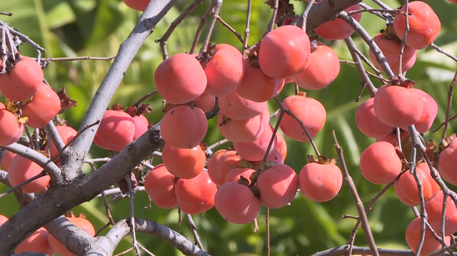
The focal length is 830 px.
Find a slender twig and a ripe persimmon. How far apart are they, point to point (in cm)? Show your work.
Slender twig: pixel (77, 58), depth ≈ 119.9 cm
Ripe persimmon: pixel (284, 51), depth ≈ 92.9 cm
Offset in the image plane ≈ 28.2 cm
Depth offset = 119.9 - 92.9 = 27.0 cm
Total distance = sqrt(offset in the image plane^2 + depth offset^2) = sqrt(28.2^2 + 27.0^2) = 39.0 cm
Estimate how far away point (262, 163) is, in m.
1.10
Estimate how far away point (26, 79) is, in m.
1.04
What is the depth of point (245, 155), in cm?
114.6
